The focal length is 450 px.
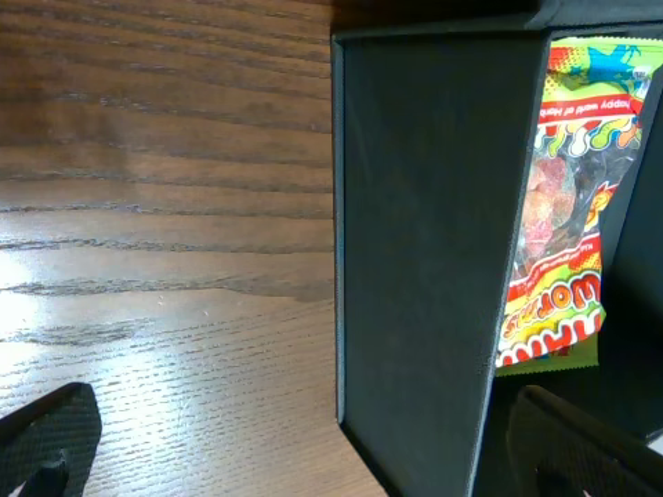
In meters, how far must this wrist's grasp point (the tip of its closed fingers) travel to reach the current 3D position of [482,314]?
0.058

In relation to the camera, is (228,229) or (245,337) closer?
(228,229)

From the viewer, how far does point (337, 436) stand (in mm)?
234

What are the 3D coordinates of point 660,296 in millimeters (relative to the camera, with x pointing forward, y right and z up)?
(243, 170, -25)

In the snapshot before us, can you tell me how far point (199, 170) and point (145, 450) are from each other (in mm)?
118

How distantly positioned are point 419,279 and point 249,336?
7.6cm

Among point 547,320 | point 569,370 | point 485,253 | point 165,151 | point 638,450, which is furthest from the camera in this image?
point 569,370

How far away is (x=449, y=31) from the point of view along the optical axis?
107 mm

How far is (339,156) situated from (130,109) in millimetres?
74

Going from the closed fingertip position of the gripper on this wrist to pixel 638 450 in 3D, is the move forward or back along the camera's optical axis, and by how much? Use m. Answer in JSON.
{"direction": "back", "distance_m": 0.026}

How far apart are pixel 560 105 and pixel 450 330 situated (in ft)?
0.356

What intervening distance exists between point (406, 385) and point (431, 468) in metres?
0.030

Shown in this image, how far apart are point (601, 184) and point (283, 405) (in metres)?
0.176

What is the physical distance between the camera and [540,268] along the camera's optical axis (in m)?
0.213

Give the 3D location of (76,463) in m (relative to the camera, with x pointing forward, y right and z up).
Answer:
(0.084, -0.050, -0.042)

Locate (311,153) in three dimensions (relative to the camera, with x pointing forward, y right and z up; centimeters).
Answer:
(16.4, -0.8, 3.5)

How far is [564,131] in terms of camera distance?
188 millimetres

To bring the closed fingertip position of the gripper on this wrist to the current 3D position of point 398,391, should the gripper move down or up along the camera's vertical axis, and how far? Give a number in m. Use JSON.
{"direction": "down", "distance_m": 0.020}

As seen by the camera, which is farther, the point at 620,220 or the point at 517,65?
the point at 620,220

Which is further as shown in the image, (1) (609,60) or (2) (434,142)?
(1) (609,60)

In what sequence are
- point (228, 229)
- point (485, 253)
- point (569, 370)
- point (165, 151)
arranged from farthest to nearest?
point (569, 370) → point (228, 229) → point (165, 151) → point (485, 253)

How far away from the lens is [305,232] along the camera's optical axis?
0.176 m

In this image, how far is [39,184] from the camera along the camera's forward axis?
124 millimetres

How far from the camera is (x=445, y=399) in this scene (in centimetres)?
14.6

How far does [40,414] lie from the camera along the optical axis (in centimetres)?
7.3

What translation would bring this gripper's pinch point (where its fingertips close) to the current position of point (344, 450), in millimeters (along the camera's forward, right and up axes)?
(146, 14, -75)

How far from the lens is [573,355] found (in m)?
0.246
